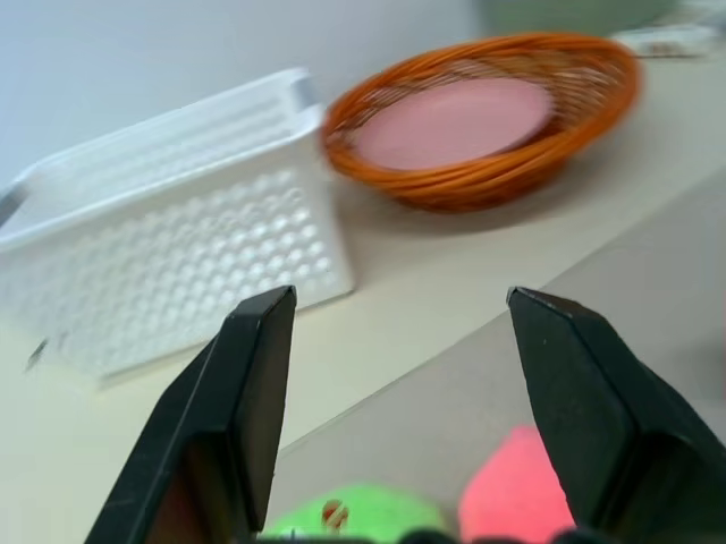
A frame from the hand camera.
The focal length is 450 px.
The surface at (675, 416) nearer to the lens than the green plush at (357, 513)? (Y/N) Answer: Y.
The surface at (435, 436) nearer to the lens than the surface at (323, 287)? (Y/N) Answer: Y.
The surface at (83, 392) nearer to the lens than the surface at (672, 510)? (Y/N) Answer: N.
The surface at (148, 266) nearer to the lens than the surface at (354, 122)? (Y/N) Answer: Y.
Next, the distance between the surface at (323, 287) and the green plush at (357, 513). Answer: 0.182m.
